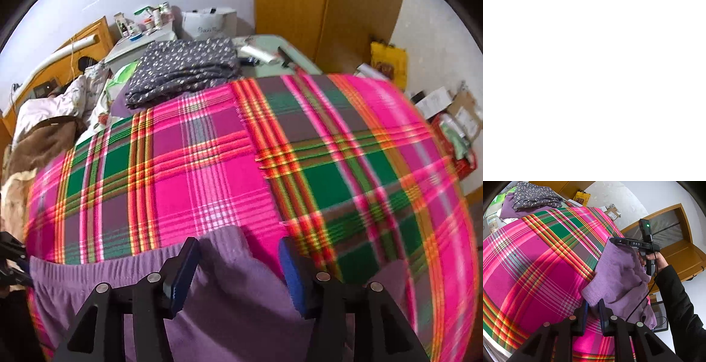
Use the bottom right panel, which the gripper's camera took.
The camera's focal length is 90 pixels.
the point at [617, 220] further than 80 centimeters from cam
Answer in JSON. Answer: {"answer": true}
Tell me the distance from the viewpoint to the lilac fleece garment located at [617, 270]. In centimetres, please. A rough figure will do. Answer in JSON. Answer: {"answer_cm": 21}
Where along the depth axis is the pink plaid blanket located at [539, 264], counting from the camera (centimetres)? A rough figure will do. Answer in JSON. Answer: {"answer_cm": 9}
